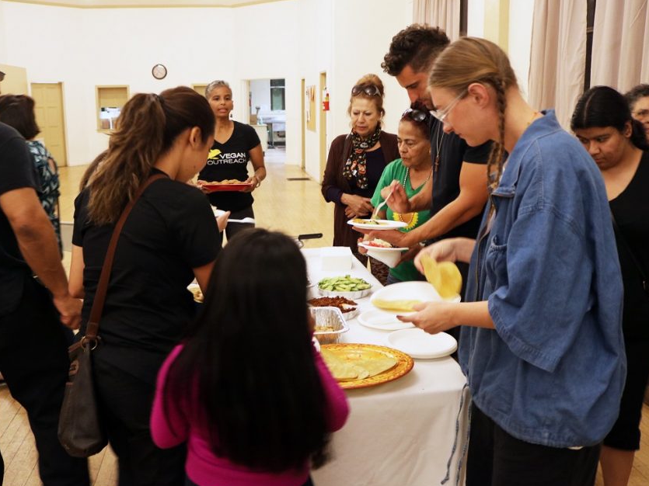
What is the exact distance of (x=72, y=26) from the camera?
15.4m

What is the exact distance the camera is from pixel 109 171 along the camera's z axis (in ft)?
5.14

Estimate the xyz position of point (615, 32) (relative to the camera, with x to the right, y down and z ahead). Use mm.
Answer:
(2157, -1556, 4660)

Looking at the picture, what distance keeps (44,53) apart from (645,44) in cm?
1446

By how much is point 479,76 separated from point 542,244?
0.38 metres

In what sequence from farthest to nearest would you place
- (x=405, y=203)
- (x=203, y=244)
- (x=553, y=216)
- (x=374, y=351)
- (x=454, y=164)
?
1. (x=405, y=203)
2. (x=454, y=164)
3. (x=374, y=351)
4. (x=203, y=244)
5. (x=553, y=216)

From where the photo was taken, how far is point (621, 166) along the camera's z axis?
7.11 feet

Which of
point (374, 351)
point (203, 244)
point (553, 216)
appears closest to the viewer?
point (553, 216)

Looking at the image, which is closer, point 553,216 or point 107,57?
point 553,216

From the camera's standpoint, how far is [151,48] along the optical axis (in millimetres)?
15889

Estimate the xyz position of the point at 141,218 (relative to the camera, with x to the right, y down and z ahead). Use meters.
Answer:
(-0.46, -0.06, 1.54)

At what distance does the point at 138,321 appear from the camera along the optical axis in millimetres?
1582

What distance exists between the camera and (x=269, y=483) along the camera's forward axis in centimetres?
119

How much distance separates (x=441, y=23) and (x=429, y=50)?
6319 millimetres

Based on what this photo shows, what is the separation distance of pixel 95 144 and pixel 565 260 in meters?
16.6

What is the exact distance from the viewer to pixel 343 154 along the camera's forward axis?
3.73 m

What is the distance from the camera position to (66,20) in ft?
50.2

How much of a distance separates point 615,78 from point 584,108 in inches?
119

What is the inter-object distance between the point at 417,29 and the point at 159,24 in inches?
591

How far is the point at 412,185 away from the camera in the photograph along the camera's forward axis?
2961mm

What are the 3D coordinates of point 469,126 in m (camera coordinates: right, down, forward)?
(0.32, -0.26, 1.37)

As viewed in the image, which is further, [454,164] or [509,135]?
[454,164]

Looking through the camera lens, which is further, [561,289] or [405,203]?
[405,203]
